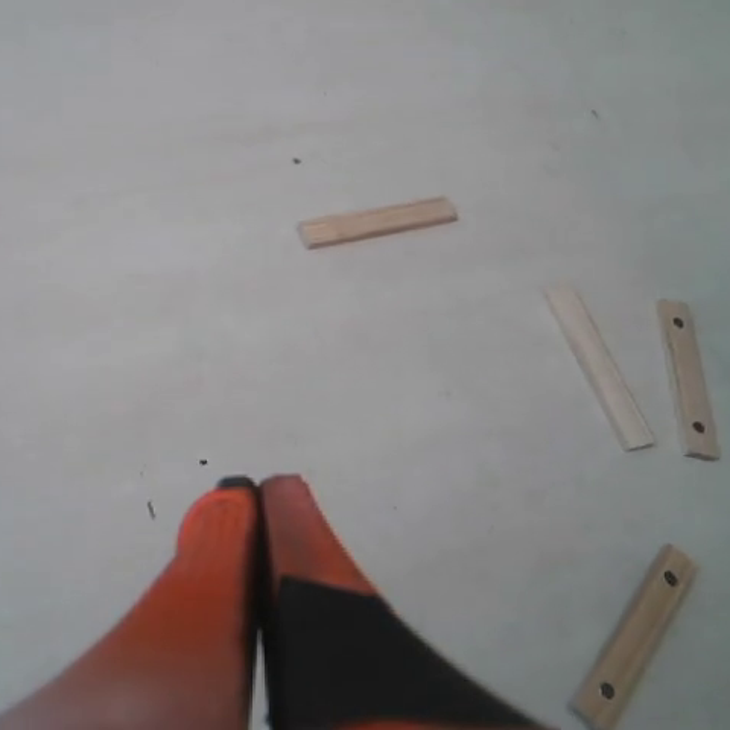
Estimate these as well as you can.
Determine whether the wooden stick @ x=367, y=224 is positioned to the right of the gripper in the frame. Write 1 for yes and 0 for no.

1

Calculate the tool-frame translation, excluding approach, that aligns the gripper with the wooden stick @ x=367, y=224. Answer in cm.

Right 7.1 cm, down 3.4 cm

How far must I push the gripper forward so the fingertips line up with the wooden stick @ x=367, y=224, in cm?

Approximately 37.8 cm

